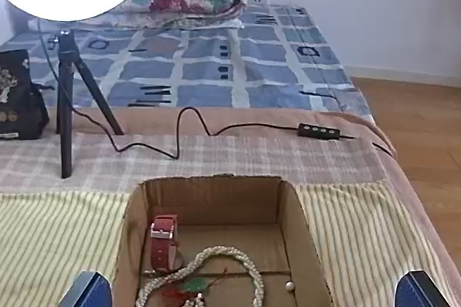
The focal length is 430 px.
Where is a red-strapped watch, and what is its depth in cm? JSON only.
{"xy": [162, 231], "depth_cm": 39.3}
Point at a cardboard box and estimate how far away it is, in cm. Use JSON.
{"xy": [256, 215], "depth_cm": 49.0}
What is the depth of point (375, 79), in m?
1.89
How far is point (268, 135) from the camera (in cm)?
69.3
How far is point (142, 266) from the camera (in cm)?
42.3
